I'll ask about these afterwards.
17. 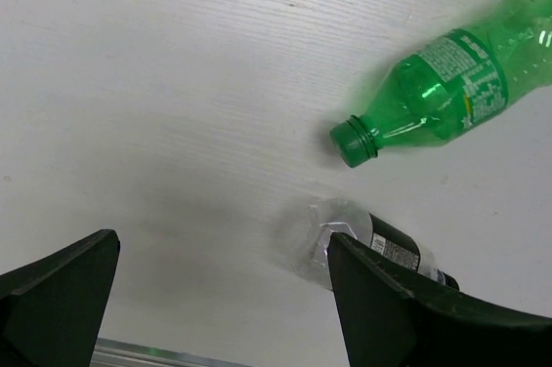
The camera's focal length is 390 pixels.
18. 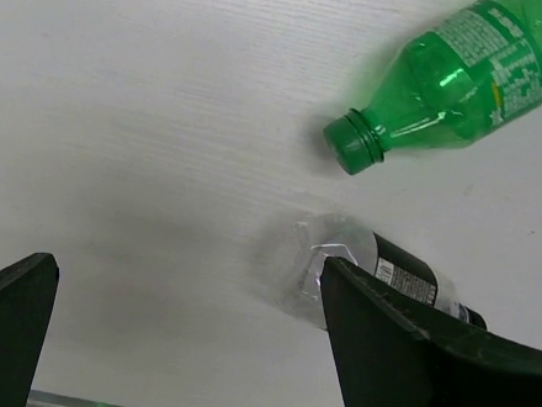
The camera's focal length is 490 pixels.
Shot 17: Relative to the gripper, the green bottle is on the right.
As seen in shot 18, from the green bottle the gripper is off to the left.
